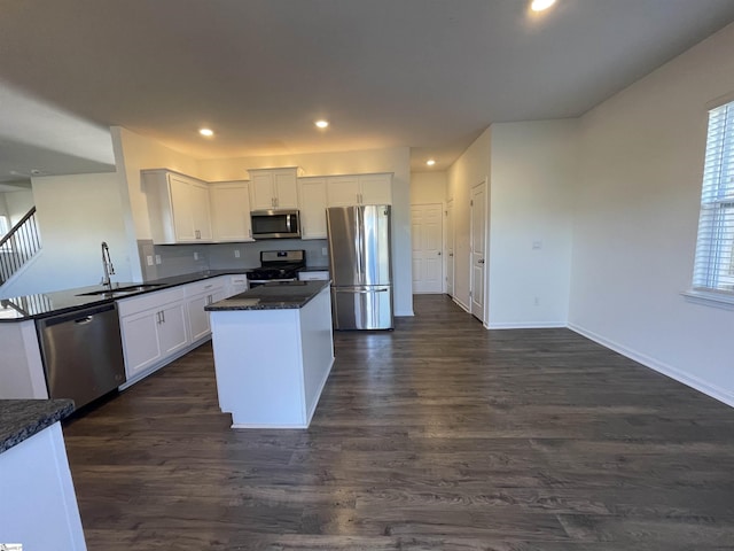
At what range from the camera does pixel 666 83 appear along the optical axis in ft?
8.61

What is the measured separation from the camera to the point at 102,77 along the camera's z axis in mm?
2479

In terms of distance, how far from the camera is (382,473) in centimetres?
170

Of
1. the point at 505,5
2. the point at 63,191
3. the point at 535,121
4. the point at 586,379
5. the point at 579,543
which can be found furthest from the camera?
the point at 63,191

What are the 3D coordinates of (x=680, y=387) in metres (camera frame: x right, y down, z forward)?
(2.65, 0.94, 2.48)

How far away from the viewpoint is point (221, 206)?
464cm

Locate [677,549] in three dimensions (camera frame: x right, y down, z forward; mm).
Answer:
(1322, 1165, 1253)

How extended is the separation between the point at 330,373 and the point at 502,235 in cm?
290

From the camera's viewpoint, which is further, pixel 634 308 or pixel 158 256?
pixel 158 256

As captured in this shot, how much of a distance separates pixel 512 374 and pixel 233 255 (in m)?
4.50

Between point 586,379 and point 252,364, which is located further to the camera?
point 586,379

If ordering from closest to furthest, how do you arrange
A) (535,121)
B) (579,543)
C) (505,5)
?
(579,543) → (505,5) → (535,121)

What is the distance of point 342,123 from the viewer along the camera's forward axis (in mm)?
3613

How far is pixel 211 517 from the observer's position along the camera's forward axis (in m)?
1.47

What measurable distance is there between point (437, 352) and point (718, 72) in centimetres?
328

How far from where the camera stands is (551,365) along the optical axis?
2.96 meters

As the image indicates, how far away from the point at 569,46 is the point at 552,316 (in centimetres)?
317

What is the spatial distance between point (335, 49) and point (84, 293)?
3.29 meters

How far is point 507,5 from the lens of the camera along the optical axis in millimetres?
1851

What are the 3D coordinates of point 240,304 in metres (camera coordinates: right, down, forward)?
(-0.90, 0.21, 2.08)

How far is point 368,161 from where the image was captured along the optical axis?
471 centimetres

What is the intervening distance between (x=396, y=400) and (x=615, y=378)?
204cm
